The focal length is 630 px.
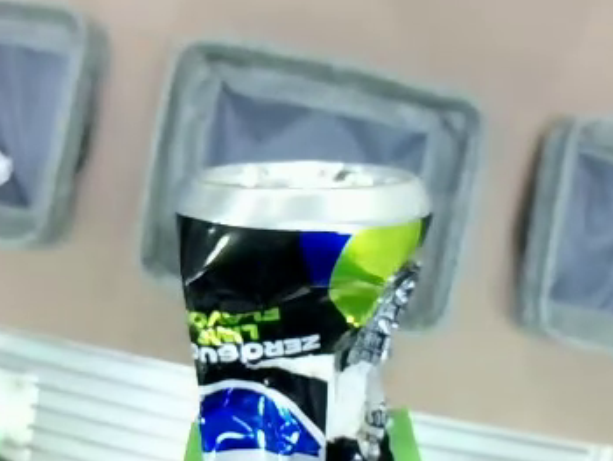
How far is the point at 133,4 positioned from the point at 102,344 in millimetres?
347

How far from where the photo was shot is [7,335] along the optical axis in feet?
2.459

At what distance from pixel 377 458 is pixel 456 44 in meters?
0.578

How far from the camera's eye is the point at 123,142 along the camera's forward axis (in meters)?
0.614

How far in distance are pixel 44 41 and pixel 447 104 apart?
399 mm

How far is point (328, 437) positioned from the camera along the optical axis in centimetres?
11.1

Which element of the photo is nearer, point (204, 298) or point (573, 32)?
point (204, 298)

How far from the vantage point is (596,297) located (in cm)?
64.3

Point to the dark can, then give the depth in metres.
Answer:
[296,319], 0.105 metres

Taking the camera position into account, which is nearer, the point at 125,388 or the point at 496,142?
the point at 496,142

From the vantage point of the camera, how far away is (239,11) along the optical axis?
0.614 meters

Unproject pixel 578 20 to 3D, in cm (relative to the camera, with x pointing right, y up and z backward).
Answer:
(29.7, 23.5, -63.6)

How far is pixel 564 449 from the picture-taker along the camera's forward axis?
803 millimetres

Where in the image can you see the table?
(465,6)

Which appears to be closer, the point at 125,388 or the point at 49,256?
the point at 49,256

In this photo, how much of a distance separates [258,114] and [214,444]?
0.524 metres

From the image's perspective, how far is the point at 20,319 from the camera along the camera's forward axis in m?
0.617

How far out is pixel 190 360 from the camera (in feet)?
2.066

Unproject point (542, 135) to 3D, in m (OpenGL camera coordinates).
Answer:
(0.246, 0.102, -0.638)
